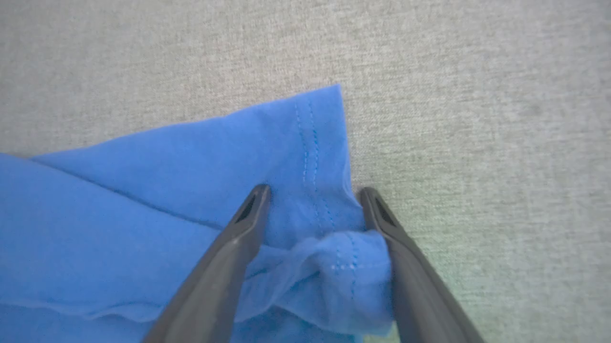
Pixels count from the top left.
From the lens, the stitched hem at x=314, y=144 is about 0.096m away.
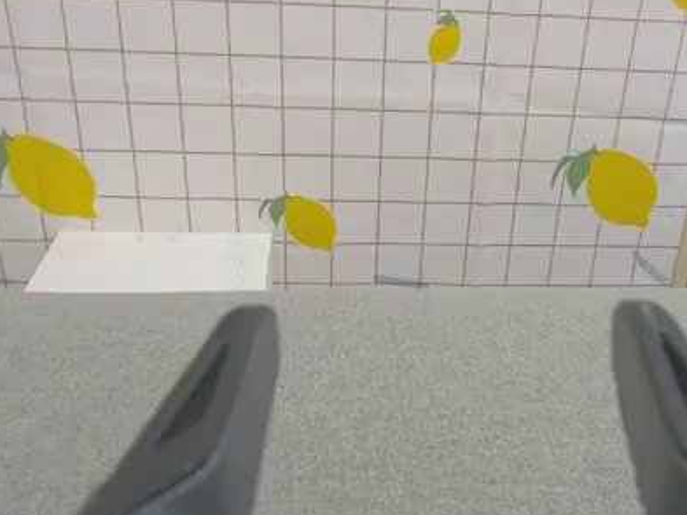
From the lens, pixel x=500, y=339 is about 0.352m away.
